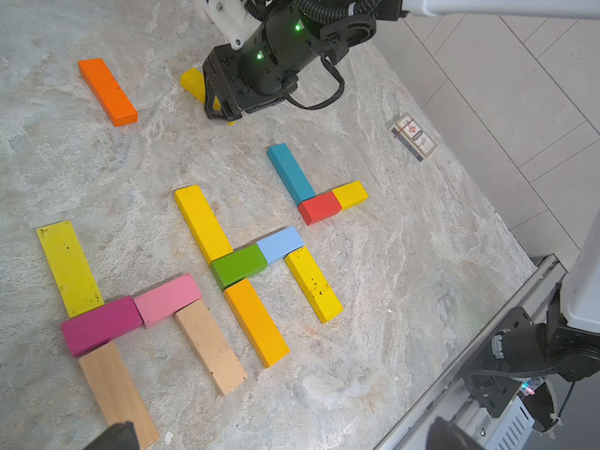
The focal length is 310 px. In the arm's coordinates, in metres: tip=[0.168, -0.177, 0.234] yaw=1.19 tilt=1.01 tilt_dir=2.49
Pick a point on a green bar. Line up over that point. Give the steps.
Green bar: pixel (242, 263)
Where the gripper would land: (188, 431)
Gap right in the image ≈ 0.036 m
Gap up in the image ≈ 0.157 m
Image right, in the arm's axes = (cos(yaw), sin(yaw)) = (cos(1.19), sin(1.19)) = (0.372, 0.928)
Image up, in the arm's axes = (-sin(yaw), cos(yaw)) = (-0.928, 0.372)
Move = gap right × image right + gap up × image up = 0.036 × (0.372, 0.928) + 0.157 × (-0.928, 0.372) = (-0.132, 0.092) m
Target = tip + move = (0.168, -0.177) + (-0.132, 0.092) = (0.036, -0.085) m
Distance to move = √((-0.132)² + 0.092²) = 0.161 m
Already lined up (within 0.02 m)? 0.161 ≥ 0.02, so no
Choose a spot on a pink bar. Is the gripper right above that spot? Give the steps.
Pink bar: pixel (112, 320)
Where the gripper would land: (188, 431)
Gap right in the image ≈ -0.080 m
Gap up in the image ≈ 0.083 m
Image right, in the arm's axes = (cos(yaw), sin(yaw)) = (cos(1.19), sin(1.19)) = (0.372, 0.928)
Image up, in the arm's axes = (-sin(yaw), cos(yaw)) = (-0.928, 0.372)
Move = gap right × image right + gap up × image up = -0.080 × (0.372, 0.928) + 0.083 × (-0.928, 0.372) = (-0.107, -0.043) m
Target = tip + move = (0.168, -0.177) + (-0.107, -0.043) = (0.061, -0.220) m
Distance to move = √((-0.107)² + (-0.043)²) = 0.115 m
Lined up (within 0.02 m)? 0.115 ≥ 0.02, so no
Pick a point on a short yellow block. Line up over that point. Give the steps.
Short yellow block: pixel (302, 263)
Where the gripper would land: (188, 431)
Gap right in the image ≈ 0.111 m
Gap up in the image ≈ 0.170 m
Image right, in the arm's axes = (cos(yaw), sin(yaw)) = (cos(1.19), sin(1.19)) = (0.372, 0.928)
Image up, in the arm's axes = (-sin(yaw), cos(yaw)) = (-0.928, 0.372)
Move = gap right × image right + gap up × image up = 0.111 × (0.372, 0.928) + 0.170 × (-0.928, 0.372) = (-0.116, 0.166) m
Target = tip + move = (0.168, -0.177) + (-0.116, 0.166) = (0.052, -0.011) m
Distance to move = √((-0.116)² + 0.166²) = 0.203 m
Already lined up (within 0.02 m)? 0.203 ≥ 0.02, so no
